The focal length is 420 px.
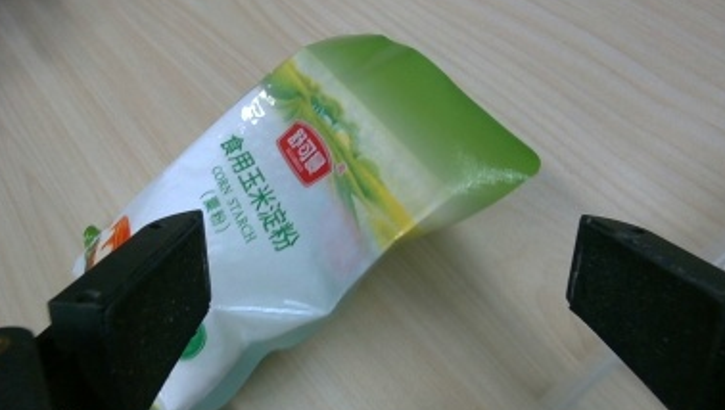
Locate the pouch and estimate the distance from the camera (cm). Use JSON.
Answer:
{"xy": [309, 196], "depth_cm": 17.5}

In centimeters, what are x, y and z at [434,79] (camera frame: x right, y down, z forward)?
(2.9, -5.0, 16.8)

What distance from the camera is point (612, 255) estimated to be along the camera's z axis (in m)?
0.084

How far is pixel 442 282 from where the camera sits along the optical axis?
0.203 m

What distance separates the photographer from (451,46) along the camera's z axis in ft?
0.783

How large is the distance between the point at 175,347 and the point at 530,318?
16.1 cm

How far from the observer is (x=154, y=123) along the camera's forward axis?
0.262 metres

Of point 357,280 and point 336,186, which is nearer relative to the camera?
point 357,280

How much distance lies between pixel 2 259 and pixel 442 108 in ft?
0.930

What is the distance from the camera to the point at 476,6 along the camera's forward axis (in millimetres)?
243

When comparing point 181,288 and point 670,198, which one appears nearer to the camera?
point 181,288

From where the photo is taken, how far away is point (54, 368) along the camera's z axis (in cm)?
5.9

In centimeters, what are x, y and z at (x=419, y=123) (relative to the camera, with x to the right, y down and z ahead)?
(2.1, -3.1, 15.7)

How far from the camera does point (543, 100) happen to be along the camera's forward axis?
0.220 m

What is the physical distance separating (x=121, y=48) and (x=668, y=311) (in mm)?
335

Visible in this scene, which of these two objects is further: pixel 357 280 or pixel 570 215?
pixel 570 215

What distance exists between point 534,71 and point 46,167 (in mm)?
309

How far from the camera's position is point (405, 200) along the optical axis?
14.8 centimetres
